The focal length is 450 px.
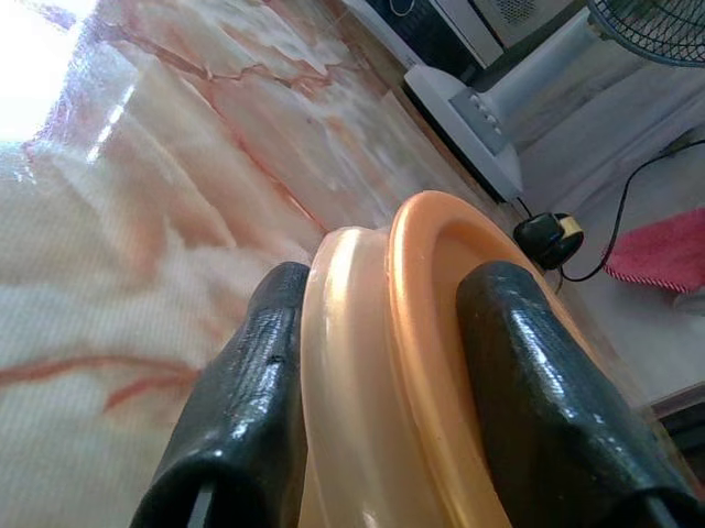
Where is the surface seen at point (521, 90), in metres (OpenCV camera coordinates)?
(0.248, -0.259, 0.670)

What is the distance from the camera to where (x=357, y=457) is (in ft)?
0.205

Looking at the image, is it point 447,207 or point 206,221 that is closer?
point 447,207

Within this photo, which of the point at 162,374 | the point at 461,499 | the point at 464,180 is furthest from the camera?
the point at 464,180

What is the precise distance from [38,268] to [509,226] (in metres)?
0.538

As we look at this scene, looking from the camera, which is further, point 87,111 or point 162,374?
point 87,111

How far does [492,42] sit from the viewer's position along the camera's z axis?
35.47 inches

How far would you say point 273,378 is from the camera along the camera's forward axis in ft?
0.213

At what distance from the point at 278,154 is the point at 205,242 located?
0.089 meters

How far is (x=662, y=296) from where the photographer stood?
690 mm

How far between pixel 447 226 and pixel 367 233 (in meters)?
0.028

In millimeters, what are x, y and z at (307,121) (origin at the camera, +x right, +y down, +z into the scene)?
(-30, -87, 275)

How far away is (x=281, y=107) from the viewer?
25.8cm

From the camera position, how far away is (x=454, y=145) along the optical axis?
0.586m

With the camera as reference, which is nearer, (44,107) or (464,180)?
(44,107)

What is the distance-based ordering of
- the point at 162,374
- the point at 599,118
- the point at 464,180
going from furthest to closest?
the point at 599,118 > the point at 464,180 > the point at 162,374

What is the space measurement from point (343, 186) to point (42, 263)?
0.559 feet

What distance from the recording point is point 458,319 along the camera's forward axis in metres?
0.095

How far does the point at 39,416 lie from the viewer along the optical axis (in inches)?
3.32

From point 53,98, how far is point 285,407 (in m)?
0.131

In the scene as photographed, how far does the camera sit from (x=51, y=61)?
14.5 cm

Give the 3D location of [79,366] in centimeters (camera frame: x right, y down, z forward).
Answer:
(-6.0, 2.2, 9.5)
